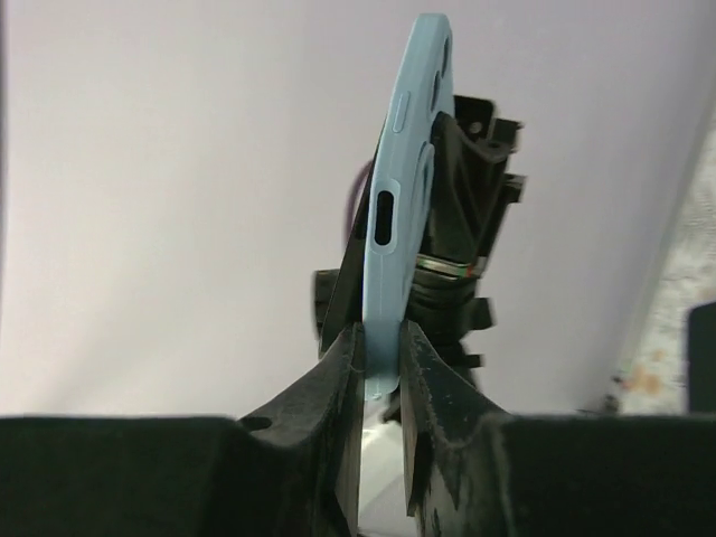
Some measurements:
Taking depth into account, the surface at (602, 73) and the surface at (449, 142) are 55.8 cm apart.
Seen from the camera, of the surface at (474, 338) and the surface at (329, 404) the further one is the surface at (474, 338).
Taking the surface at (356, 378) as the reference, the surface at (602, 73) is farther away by 54.4 cm.
